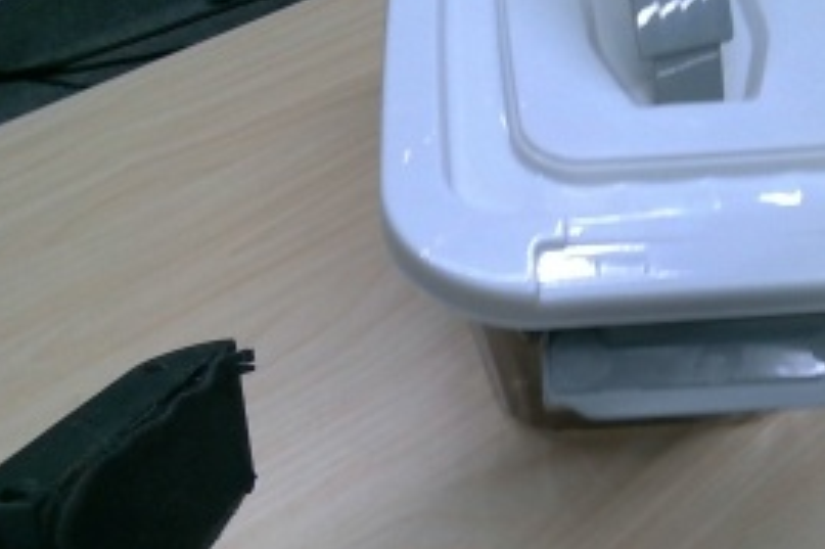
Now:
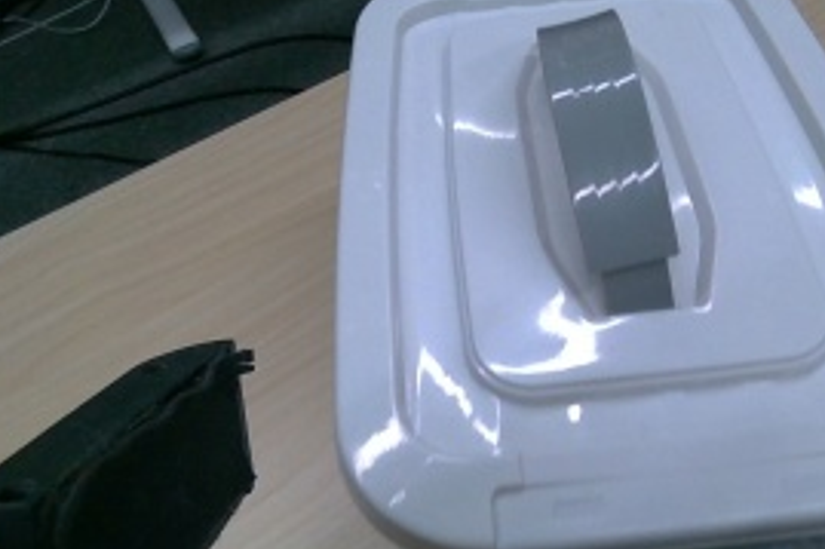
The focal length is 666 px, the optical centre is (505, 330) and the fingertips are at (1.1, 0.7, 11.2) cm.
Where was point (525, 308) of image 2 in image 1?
[572, 95]
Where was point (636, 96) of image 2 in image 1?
out of view
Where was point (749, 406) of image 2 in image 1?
[796, 191]
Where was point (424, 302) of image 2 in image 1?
[471, 90]
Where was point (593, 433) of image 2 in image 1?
[636, 207]
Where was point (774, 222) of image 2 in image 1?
out of view
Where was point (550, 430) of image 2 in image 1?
[594, 204]
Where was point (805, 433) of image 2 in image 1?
out of view
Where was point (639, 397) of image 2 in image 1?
[684, 179]
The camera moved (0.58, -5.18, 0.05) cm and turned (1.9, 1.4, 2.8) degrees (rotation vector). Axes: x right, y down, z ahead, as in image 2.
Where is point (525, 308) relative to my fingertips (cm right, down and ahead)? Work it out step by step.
In image 1: (572, 95)
Lens distortion: small
Without the rotation = (572, 95) rotated by (-1.9, -1.4, -2.8) degrees = (544, 117)
Shift in y = 117 - 308 = -191 px
Pixels from centre = 117 - 330 = -213 px
Depth = (focal length × move down - pixels from centre × move ahead) / shift = (666 × (-5.18) - (-213) × 0.05) / (-191) = (-3449.88 - (-10.65)) / (-191) = -3439.23 / (-191) = 18.0 cm
Right of the camera = (x - centre x) × depth / focal length = (525 - 505) × 18.0 / 666 = 0.5 cm
Down from the camera = (y - centre y) × depth / focal length = (308 - 330) × 18.0 / 666 = -0.6 cm
From the fingertips = (right, down, depth) - fingertips = (0.5, -0.6, 18.0) - (1.1, 0.7, 11.2) = (-0.6, -1.3, 6.8) cm
Between the fingers? no
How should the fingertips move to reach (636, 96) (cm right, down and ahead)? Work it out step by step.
In image 1: out of view, so can't triangulate
Depth ≈ 18.9 cm
Right of the camera = (x - centre x) × depth / focal length = (636 - 505) × 18.9 / 666 = 3.7 cm
Down from the camera = (y - centre y) × depth / focal length = (96 - 330) × 18.9 / 666 = -6.6 cm
From the fingertips = (right, down, depth) - fingertips = (3.7, -6.6, 18.9) - (1.1, 0.7, 11.2) = (2.6, -7.3, 7.7) cm
Between the fingers? no
